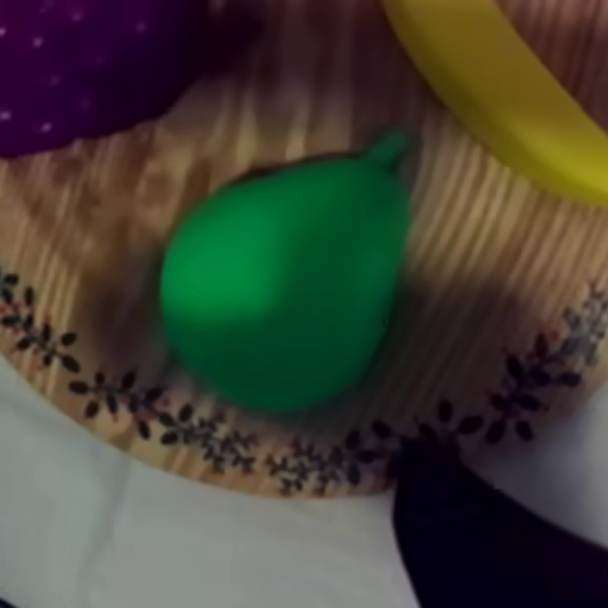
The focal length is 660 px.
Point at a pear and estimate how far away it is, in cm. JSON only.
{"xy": [289, 281], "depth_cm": 16.5}
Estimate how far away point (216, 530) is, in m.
0.255
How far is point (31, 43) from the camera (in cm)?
18.0
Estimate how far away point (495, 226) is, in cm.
19.0
